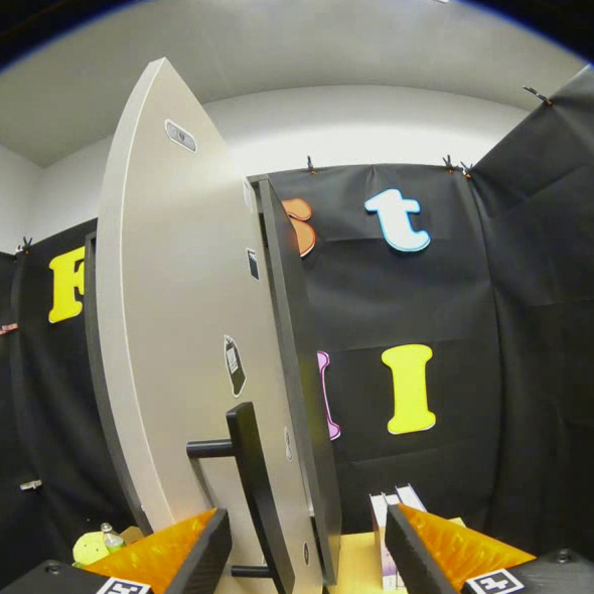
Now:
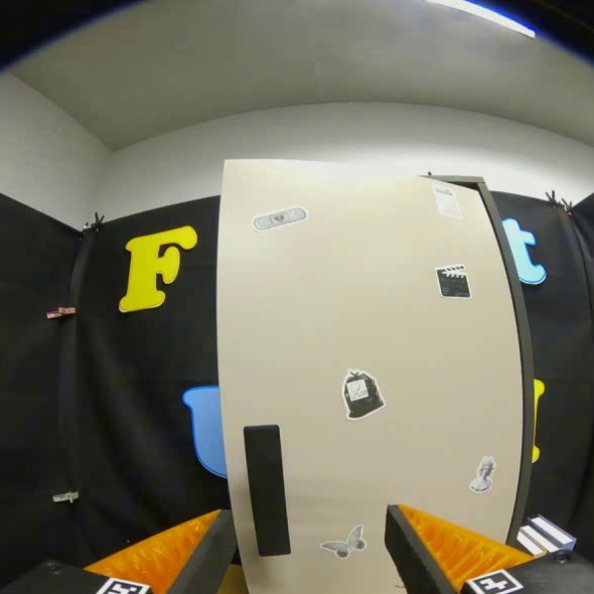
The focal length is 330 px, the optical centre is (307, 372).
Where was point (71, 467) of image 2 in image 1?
[32, 459]
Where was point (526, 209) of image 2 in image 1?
[416, 177]
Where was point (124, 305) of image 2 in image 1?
[52, 317]
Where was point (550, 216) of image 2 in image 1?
[444, 181]
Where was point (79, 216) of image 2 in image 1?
[12, 242]
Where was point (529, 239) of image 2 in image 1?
[412, 207]
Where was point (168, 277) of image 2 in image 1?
[82, 289]
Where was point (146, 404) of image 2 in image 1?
[79, 398]
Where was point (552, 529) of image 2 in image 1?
[413, 497]
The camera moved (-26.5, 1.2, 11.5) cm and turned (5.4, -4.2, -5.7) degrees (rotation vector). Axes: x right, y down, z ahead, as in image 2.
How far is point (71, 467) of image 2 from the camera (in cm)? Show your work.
Match in image 1: (32, 459)
Lens distortion: too large to triangulate
Depth by eye ≈ 80.6 cm
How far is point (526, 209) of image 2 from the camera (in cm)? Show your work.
Match in image 1: (416, 177)
Lens distortion: too large to triangulate
Depth by eye ≈ 84.7 cm
